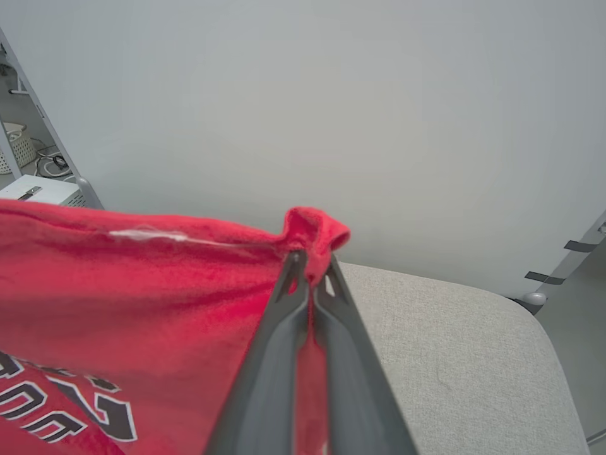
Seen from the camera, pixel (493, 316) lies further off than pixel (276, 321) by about 37.2 cm.
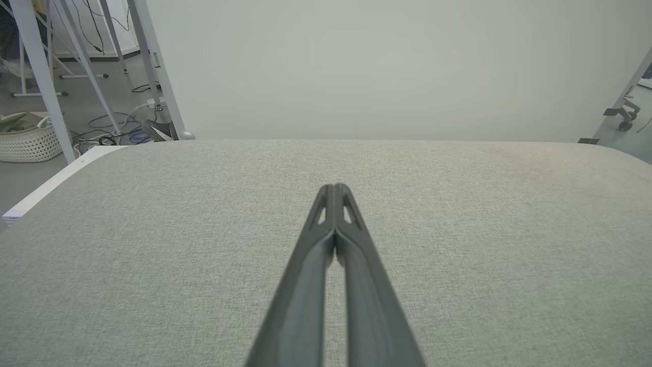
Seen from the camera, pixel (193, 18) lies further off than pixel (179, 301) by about 33.3 cm.
